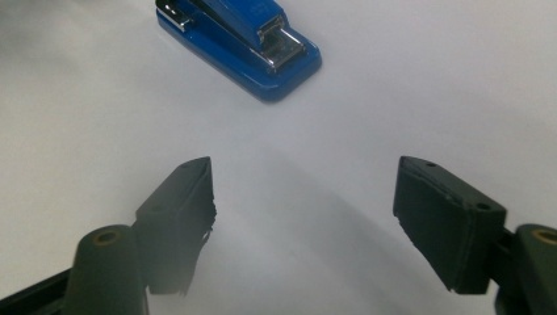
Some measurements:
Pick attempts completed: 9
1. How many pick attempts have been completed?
A total of 9 pick attempts have been completed.
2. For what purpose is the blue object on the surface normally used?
It is normally used to fasten sheets of paper together with staples.
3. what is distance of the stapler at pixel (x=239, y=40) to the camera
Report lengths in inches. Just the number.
6.7
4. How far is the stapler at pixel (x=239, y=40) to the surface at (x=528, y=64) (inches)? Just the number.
6.7
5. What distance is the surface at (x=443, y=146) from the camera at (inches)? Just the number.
5.8
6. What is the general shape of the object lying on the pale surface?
Long and narrow with rounded corners
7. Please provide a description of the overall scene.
A blue stapler with metal parts rests on a plain, pale surface near the top of the view, partly cut off by the edge. Two dark gripper fingers extend into the view from the lower left and lower right, with an empty gap between them.
